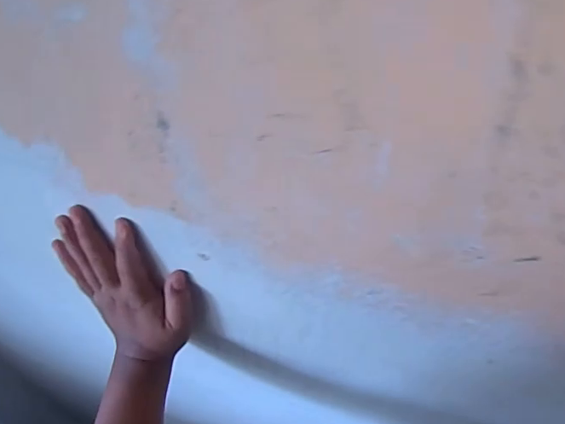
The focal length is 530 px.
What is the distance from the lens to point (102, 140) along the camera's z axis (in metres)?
0.313

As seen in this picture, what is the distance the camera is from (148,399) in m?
0.431

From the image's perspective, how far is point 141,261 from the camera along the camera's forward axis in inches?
15.91

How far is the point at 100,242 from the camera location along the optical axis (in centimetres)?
39.7
